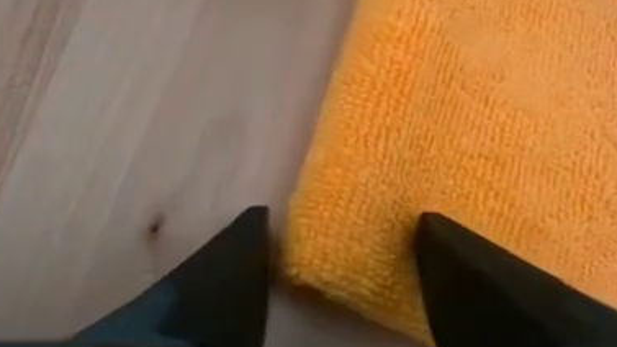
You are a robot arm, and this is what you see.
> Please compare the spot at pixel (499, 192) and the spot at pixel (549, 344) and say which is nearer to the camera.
The spot at pixel (549, 344)
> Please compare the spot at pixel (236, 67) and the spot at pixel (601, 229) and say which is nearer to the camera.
The spot at pixel (236, 67)
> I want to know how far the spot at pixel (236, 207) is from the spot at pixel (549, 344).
5.5 centimetres
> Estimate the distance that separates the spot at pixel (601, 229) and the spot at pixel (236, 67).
9.0 centimetres
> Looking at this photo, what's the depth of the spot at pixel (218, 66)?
10.1 centimetres
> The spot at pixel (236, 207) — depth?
9.7 centimetres
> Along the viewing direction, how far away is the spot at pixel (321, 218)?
9.9 centimetres
